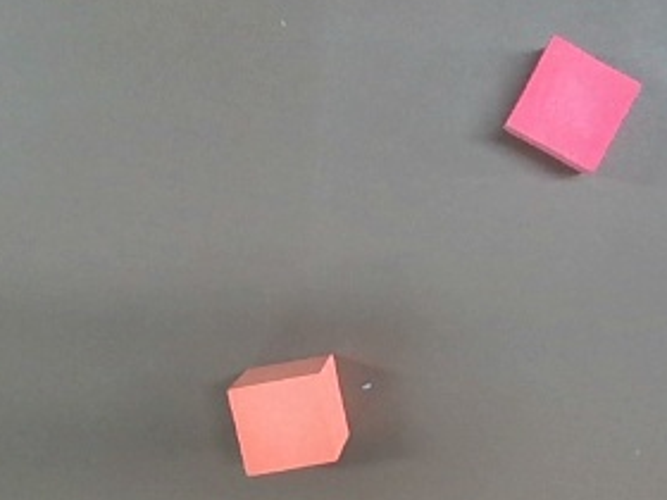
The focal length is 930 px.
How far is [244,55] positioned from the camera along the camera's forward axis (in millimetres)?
635

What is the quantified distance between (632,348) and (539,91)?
0.624ft

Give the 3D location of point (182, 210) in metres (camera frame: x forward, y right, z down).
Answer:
(0.650, -0.101, -0.025)

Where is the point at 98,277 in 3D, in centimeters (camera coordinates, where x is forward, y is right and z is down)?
(66.2, -16.0, 2.1)

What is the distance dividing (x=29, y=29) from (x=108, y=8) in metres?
0.06

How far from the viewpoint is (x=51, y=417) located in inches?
26.64

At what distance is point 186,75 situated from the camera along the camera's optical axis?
2.104ft

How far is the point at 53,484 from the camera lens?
681 millimetres

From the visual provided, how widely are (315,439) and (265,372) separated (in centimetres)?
6.6

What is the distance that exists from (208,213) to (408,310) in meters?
0.15

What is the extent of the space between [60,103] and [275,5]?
0.521ft

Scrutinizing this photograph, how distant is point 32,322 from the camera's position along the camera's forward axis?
2.205ft

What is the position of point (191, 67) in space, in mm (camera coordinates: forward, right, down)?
(641, -91, -118)

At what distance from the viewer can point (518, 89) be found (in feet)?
2.00

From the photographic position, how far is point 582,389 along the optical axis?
2.034 ft

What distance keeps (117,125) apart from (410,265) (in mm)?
217

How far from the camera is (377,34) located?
621 mm

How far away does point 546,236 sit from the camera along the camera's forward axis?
615 mm
